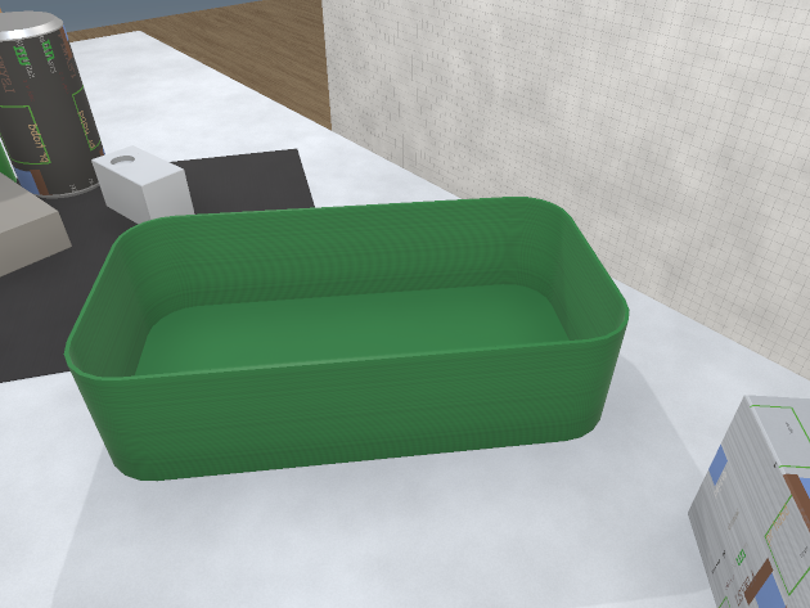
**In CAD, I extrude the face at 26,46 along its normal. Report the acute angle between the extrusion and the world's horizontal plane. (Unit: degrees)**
0

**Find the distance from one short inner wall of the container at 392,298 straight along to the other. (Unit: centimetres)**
24

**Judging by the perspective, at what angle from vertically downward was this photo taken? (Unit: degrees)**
52

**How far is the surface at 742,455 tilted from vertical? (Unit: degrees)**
0

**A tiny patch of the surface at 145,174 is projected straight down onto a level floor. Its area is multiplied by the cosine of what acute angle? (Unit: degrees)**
0

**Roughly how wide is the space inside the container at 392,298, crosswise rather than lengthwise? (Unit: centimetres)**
12

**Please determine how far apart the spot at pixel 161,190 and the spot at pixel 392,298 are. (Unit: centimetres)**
19

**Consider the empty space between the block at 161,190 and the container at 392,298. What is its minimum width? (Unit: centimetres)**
10

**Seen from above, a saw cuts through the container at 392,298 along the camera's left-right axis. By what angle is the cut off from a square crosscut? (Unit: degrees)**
83

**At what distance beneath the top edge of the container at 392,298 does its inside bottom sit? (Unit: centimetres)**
6

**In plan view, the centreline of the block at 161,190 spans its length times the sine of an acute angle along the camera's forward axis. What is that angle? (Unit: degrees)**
39

